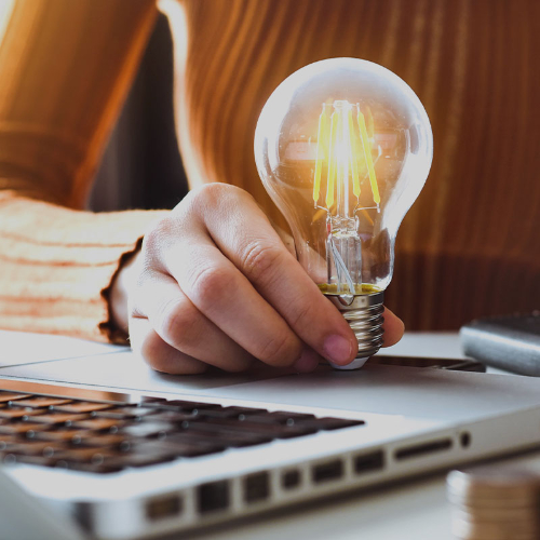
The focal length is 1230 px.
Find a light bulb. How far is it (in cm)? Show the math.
Pixel: (346, 179)
Opposite edges: (335, 58), (361, 365)
Apparent size = sqrt((361 - 335)^2 + (365 - 58)^2) = 308 px
True size: about 10.5 cm
Distance from the camera = focal length * true size / apparent size = 1230 * 10.5 / 308 = 41.9 cm
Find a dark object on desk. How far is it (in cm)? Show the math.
Pixel: (429, 363)
Opposite edges: (368, 360), (485, 366)
Apparent size = sqrt((485 - 368)^2 + (366 - 360)^2) = 117 px
True size: about 4.0 cm
Distance from the camera = focal length * true size / apparent size = 1230 * 4.0 / 117 = 42.1 cm
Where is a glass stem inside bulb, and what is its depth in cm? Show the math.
Pixel: (343, 188)
Opposite edges: (343, 99), (346, 294)
Apparent size = sqrt((346 - 343)^2 + (294 - 99)^2) = 195 px
True size: about 6.7 cm
Distance from the camera = focal length * true size / apparent size = 1230 * 6.7 / 195 = 42.3 cm
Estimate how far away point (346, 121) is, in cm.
41.6
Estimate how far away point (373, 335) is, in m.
0.40
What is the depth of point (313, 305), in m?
0.39
